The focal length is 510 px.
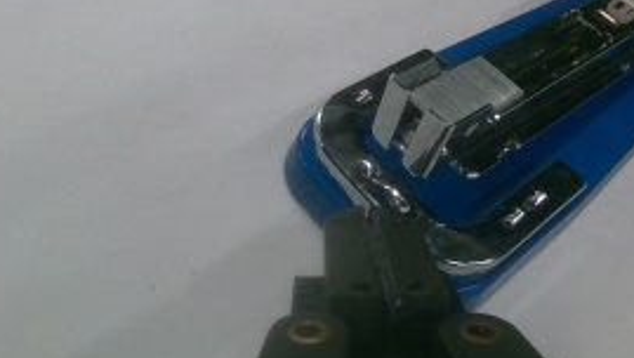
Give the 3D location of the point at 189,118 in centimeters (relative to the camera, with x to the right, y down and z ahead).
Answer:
(-3.2, -1.5, 13.0)

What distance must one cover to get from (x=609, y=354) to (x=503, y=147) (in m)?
0.053

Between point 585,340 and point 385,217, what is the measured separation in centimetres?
6.1

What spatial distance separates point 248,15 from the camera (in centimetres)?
15.7

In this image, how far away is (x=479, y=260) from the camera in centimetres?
10.3

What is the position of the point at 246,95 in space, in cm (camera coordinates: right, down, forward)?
(-1.9, -2.2, 13.8)

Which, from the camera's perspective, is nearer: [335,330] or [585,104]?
[335,330]

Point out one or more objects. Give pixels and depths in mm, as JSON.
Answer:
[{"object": "opened stapler", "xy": [573, 102], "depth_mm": 119}]

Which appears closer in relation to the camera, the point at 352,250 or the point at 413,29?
the point at 352,250

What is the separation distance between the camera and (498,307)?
113 millimetres

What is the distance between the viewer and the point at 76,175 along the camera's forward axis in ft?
0.379

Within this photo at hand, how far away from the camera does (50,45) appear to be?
0.137 metres

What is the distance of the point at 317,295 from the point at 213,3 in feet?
0.360

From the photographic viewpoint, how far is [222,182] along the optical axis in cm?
12.1

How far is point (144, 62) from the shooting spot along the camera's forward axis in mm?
139

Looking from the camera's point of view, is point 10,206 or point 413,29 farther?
point 413,29

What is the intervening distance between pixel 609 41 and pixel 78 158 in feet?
0.426

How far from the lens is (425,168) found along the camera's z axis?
9.5 centimetres
